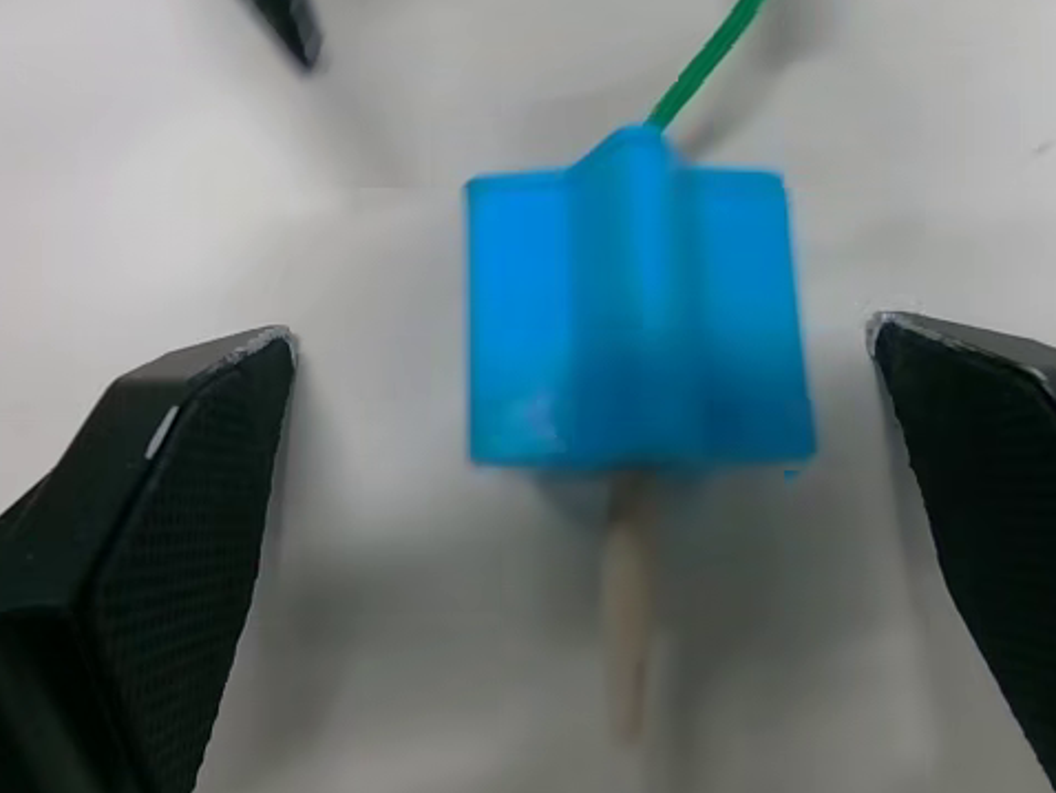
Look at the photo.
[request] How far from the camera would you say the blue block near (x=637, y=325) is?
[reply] 8.1 cm.
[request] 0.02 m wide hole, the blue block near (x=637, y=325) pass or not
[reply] No.
